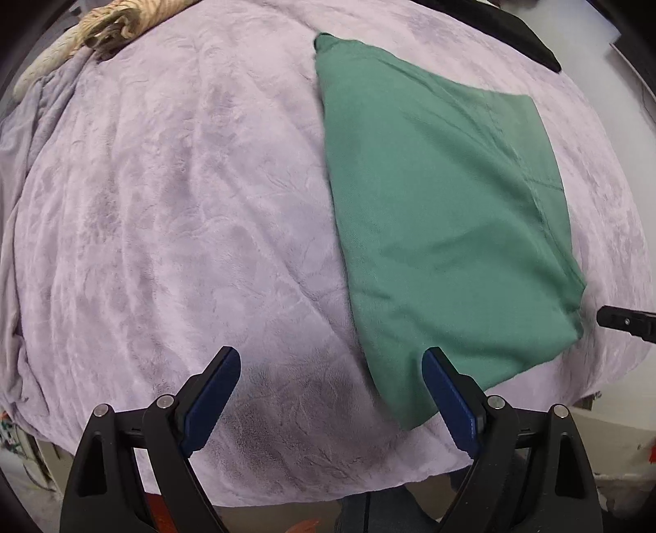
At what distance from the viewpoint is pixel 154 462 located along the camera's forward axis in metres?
0.04

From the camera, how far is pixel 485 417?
0.06 m

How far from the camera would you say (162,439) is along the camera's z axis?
1.89 inches

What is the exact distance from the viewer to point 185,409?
0.214 feet

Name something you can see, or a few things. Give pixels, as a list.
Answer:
- green garment (446, 229)
- striped beige cloth (110, 24)
- lilac plush blanket (163, 204)

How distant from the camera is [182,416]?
62mm

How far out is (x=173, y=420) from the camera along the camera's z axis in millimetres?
60
